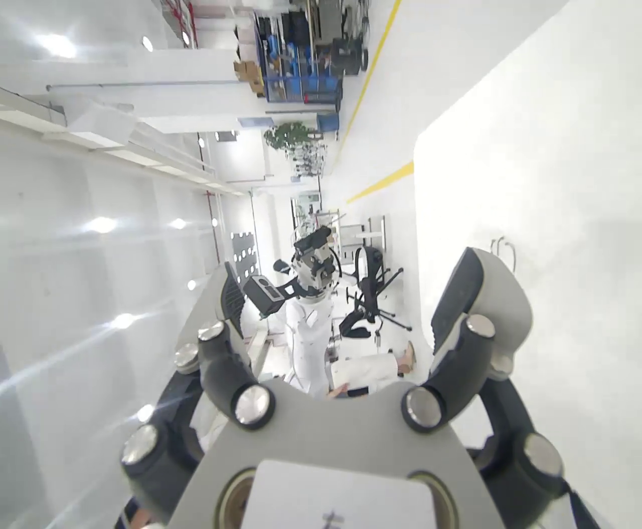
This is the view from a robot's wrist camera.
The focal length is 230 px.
Point (144,98) and point (386,151): which is further from the camera?
A) point (144,98)
B) point (386,151)
Answer: A)
Point (555,407) and point (590,300): which is further from the camera?
A) point (590,300)
B) point (555,407)
Answer: B)
Point (185,66) and point (185,274): which is further from the camera?
A) point (185,274)
B) point (185,66)
Answer: A)
Say the depth of point (358,351).
A) 4.08 meters
B) 2.76 meters
Answer: A)
Q: distance between point (386,151) and point (358,351)?
A) 12.32 meters
B) 3.39 meters
C) 5.21 meters
D) 8.01 meters
Answer: B)
Please give distance of point (144,98) from point (185,66).
A) 0.98 meters
B) 4.26 meters
C) 2.05 meters
D) 8.87 meters
Answer: A)
